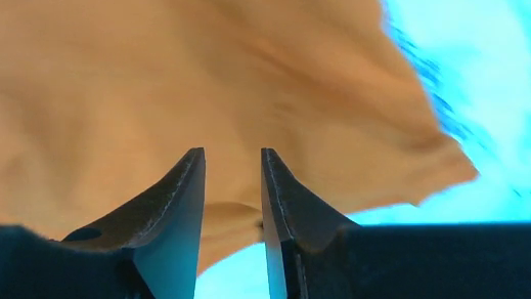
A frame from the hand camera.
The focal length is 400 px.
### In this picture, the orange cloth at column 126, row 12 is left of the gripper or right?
Left

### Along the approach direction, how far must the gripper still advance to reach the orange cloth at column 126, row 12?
0.060 meters

